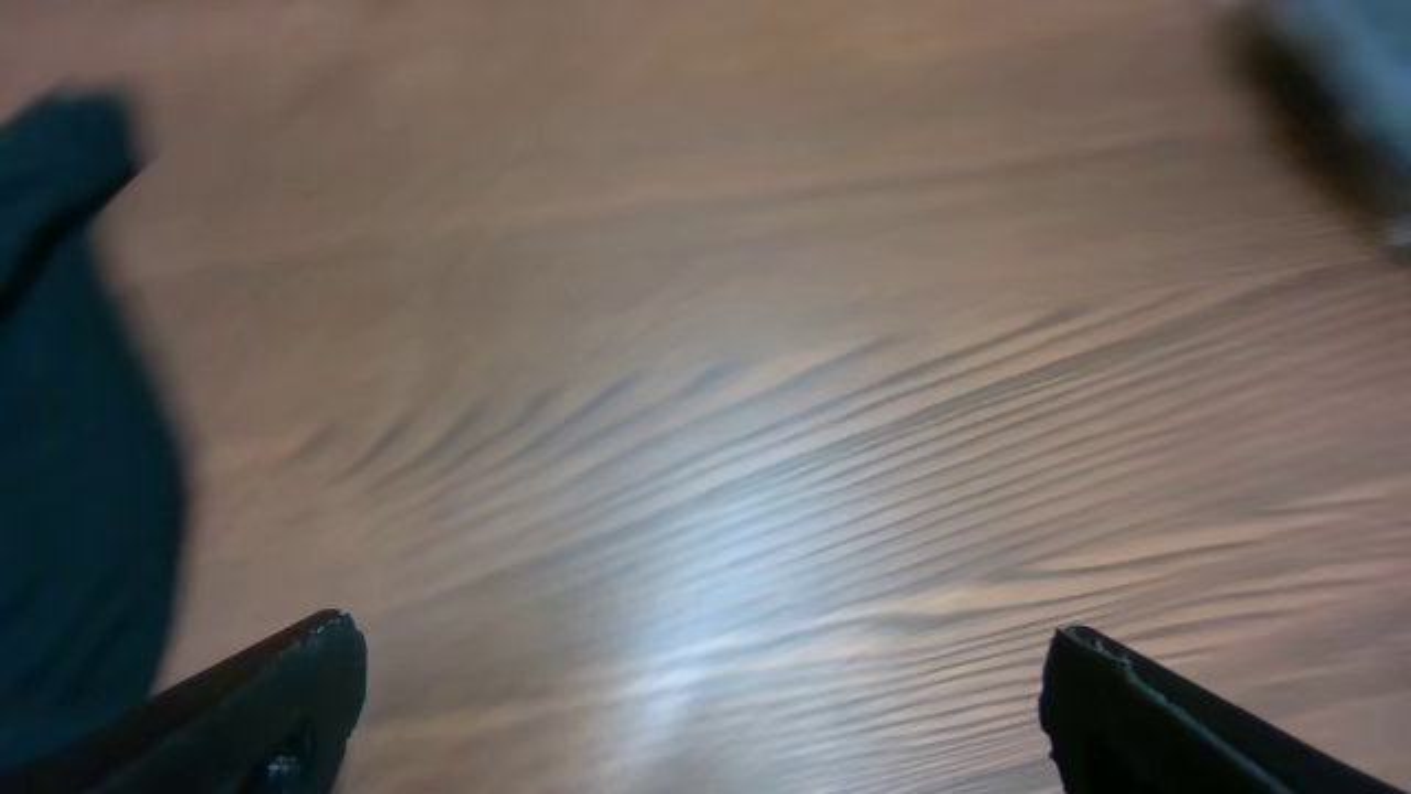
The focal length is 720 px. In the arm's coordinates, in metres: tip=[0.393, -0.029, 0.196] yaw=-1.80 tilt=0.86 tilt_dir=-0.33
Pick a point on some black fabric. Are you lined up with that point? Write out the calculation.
Black fabric: pixel (91, 473)
Going straight down, the gripper lands at: (637, 683)
Error right in the image ≈ -0.217 m
Error up in the image ≈ 0.073 m
Image right, in the arm's axes = (cos(yaw), sin(yaw)) = (cos(-1.80), sin(-1.80)) = (-0.227, -0.974)
Image up, in the arm's axes = (-sin(yaw), cos(yaw)) = (0.974, -0.227)
Move = error right × image right + error up × image up = -0.217 × (-0.227, -0.974) + 0.073 × (0.974, -0.227) = (0.120, 0.195) m
Goal = tip + move = (0.393, -0.029) + (0.120, 0.195) = (0.513, 0.166) m
Distance to move = √(0.120² + 0.195²) = 0.229 m
Lined up (within 0.02 m)? 0.229 ≥ 0.02, so no
